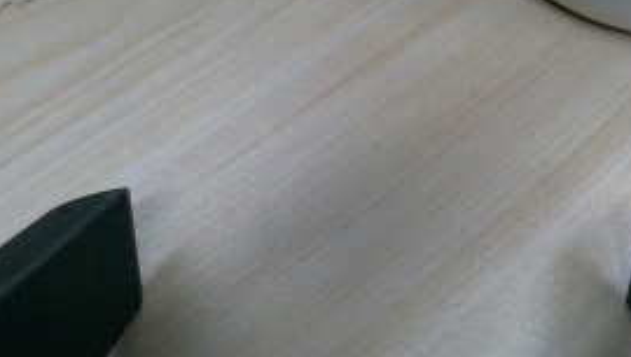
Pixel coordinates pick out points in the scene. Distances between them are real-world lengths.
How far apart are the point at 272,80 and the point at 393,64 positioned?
0.097 ft

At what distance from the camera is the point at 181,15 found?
5.19 inches

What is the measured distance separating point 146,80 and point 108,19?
0.075ft

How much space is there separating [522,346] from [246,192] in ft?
0.206

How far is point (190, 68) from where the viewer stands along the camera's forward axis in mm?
124

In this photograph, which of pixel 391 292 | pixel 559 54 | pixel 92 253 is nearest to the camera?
pixel 92 253

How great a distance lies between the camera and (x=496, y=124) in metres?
0.114

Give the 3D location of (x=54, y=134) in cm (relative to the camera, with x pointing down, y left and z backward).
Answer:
(-1.0, 5.9, -11.8)

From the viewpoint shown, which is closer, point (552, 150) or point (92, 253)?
point (92, 253)

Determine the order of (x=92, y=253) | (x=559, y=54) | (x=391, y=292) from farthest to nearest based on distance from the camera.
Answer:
(x=559, y=54) → (x=391, y=292) → (x=92, y=253)

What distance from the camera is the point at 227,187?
0.110 metres

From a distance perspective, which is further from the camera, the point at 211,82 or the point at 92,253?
the point at 211,82

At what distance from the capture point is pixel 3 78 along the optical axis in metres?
0.126

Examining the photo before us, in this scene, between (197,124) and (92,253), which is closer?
(92,253)

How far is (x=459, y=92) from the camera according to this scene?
0.118 metres

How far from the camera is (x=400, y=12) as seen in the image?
12.9 centimetres

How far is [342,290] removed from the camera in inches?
3.92

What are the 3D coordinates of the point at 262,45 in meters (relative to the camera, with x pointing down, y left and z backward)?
(-0.033, 0.013, -0.126)

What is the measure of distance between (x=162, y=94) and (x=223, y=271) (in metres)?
0.047

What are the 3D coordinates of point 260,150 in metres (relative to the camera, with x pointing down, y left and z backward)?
(-0.006, 0.012, -0.114)

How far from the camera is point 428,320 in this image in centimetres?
9.6
